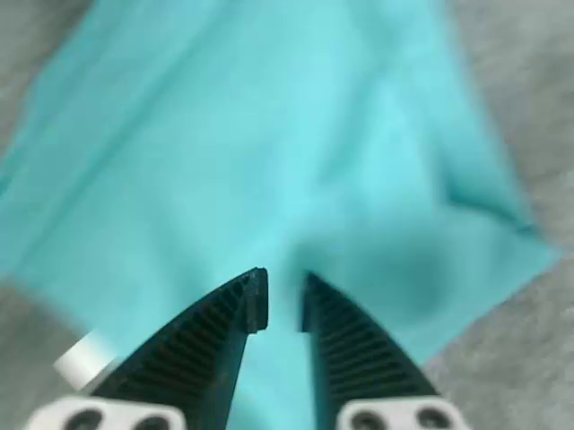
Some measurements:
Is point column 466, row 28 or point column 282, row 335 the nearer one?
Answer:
Point column 466, row 28 is in front.
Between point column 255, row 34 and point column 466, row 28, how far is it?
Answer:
Close to 7.5 centimeters.
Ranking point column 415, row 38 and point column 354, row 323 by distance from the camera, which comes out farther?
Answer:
Point column 415, row 38, by depth.
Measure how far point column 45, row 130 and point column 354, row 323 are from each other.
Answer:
About 13.2 centimeters apart.
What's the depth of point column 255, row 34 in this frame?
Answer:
Point column 255, row 34 sits about 14.2 centimeters away.
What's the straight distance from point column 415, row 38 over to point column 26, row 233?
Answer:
About 16.7 centimeters apart.
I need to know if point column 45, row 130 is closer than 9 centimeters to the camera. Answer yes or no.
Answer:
No.
